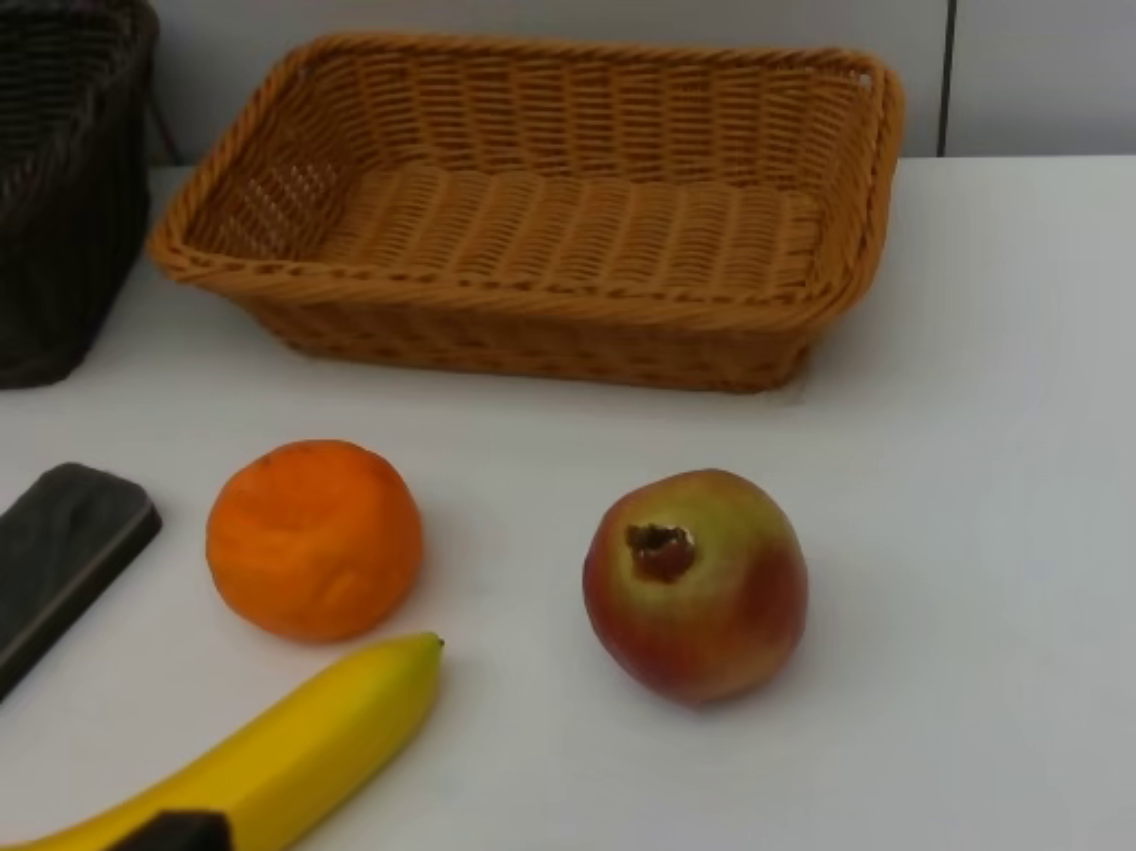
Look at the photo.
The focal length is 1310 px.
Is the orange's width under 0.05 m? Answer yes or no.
no

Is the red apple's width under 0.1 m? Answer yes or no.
yes

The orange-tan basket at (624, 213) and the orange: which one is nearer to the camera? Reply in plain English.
The orange is closer to the camera.

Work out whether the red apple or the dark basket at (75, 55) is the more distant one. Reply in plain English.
I'd go with the dark basket.

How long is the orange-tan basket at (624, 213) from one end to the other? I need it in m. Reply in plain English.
Roughly 0.298 m at its longest.

